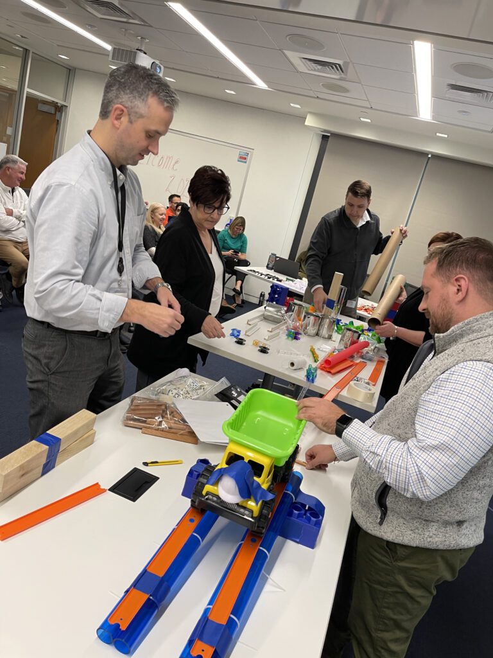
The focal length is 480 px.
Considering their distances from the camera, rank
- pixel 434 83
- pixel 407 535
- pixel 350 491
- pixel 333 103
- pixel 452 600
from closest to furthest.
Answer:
1. pixel 407 535
2. pixel 350 491
3. pixel 452 600
4. pixel 434 83
5. pixel 333 103

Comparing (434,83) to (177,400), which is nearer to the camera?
(177,400)

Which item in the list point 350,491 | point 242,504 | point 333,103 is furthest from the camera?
point 333,103

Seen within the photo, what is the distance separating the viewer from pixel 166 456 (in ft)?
4.80

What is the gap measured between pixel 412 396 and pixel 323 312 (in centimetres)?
218

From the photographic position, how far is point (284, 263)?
22.8ft

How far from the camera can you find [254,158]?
826 centimetres

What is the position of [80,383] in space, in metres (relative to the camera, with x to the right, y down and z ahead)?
(-0.57, 0.19, 1.63)

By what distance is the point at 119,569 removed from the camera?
1.03 meters

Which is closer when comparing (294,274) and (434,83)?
(434,83)

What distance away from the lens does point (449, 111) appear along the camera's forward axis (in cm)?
500

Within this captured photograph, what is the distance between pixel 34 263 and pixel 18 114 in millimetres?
8291

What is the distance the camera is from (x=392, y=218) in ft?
23.8

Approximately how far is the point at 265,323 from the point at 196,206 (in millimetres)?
1058

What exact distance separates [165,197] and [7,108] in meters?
2.93

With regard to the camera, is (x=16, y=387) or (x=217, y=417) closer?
(x=217, y=417)

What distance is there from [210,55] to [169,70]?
5.20 ft

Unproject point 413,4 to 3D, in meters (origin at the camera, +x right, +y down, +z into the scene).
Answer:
(1.02, -1.99, 2.94)

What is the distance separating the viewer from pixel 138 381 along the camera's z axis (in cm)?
249

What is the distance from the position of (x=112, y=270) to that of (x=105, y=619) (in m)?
1.02

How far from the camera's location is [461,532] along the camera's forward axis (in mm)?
1267

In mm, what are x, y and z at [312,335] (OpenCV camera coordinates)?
(434, 44, 3160)

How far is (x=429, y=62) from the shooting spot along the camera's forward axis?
3807 millimetres
